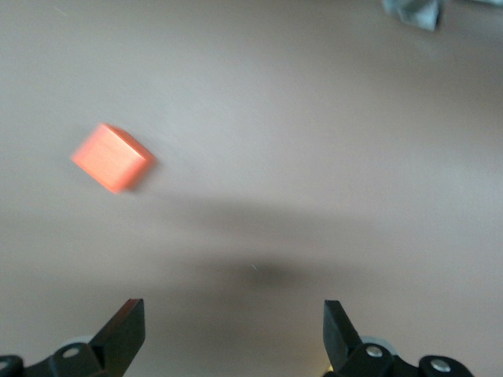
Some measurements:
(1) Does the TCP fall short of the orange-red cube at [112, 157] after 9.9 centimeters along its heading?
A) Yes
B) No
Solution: A)
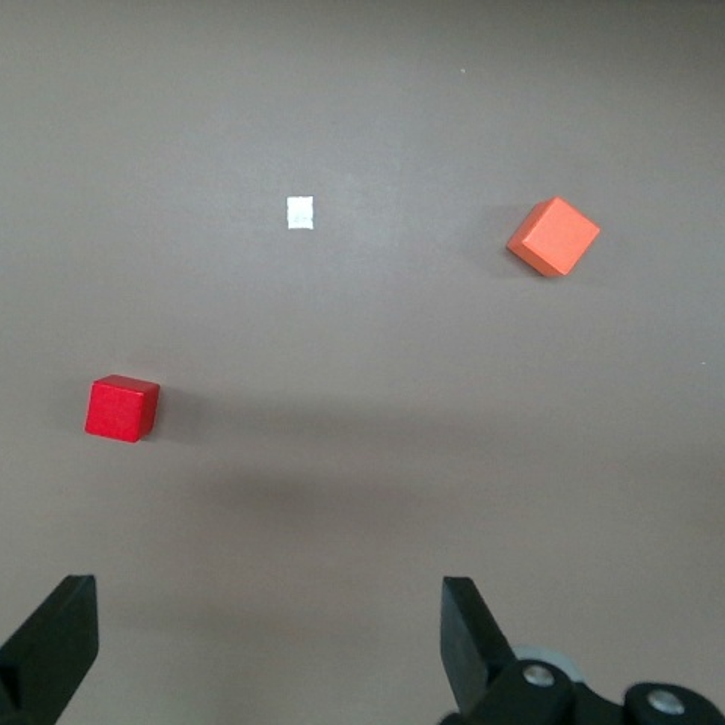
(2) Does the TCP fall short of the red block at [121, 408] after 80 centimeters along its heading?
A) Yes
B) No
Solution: B)
